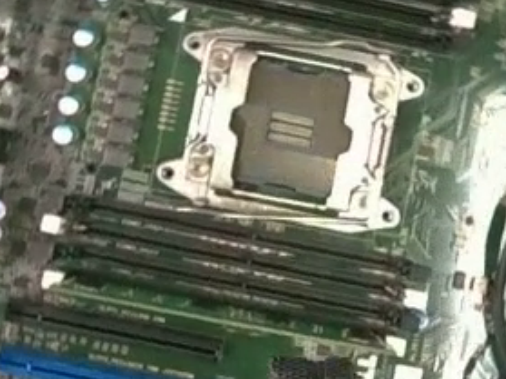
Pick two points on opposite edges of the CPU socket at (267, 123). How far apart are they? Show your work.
Real size ≈ 8.4 cm
Opposite edges: (193, 110), (389, 146)
Size in the image = √((389 − 193)² + (146 − 110)²) = 199 px
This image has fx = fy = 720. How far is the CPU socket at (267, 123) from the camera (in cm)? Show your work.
Depth = focal length × real size ÷ size in the image = 720 × 8.4 ÷ 199 = 30.4 cm
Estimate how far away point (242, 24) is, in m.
0.31
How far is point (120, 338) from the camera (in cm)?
29.1
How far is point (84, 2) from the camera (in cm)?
30.6
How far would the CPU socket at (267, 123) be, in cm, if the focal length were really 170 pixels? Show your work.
Depth = focal length × real size ÷ size in the image = 170 × 8.4 ÷ 199 = 7.2 cm
